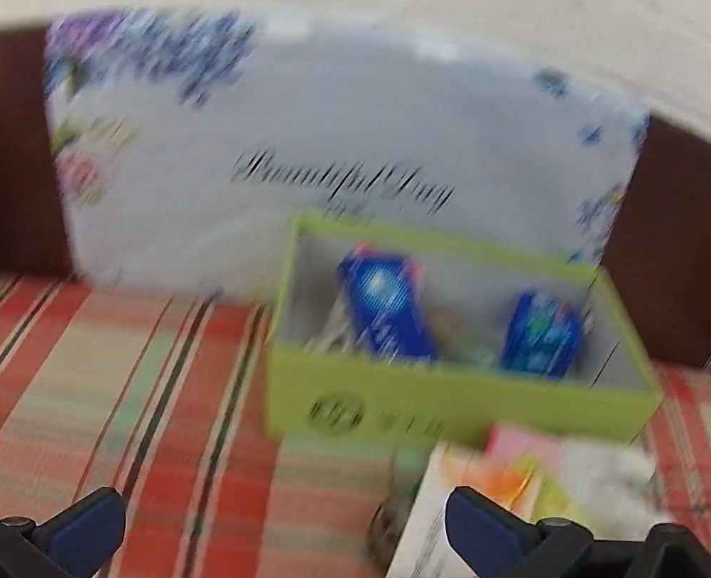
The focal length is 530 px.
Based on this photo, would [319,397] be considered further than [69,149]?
No

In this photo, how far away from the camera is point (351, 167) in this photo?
0.400 m

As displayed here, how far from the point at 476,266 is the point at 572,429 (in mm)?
162

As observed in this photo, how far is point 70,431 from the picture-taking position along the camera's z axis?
31.9 centimetres

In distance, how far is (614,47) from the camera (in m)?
0.357

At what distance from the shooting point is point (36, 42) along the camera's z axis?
1.087 feet

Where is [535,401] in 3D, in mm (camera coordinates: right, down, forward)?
(116, 68, 319)

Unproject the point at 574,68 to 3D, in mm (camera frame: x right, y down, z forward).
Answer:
(178, -178, 370)

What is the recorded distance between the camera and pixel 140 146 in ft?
1.254

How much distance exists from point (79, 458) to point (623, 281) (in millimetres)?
480

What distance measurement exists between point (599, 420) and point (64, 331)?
0.425 metres

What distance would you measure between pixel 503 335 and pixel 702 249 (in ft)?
0.735

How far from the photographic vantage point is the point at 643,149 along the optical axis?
383 mm

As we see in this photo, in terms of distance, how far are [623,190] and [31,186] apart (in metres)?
0.510

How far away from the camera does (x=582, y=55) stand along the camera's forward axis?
0.364 metres

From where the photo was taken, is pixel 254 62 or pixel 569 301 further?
pixel 569 301

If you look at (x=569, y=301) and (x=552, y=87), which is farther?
(x=569, y=301)

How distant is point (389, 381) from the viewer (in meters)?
0.312

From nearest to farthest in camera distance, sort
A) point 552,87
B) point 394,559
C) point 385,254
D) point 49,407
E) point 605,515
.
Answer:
1. point 394,559
2. point 605,515
3. point 49,407
4. point 552,87
5. point 385,254

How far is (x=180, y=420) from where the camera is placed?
1.134ft

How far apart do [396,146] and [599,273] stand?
21.2cm

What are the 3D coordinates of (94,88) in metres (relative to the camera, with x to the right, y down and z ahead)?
(-0.193, -0.162, 0.351)

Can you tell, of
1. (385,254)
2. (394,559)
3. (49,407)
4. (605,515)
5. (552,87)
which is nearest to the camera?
(394,559)
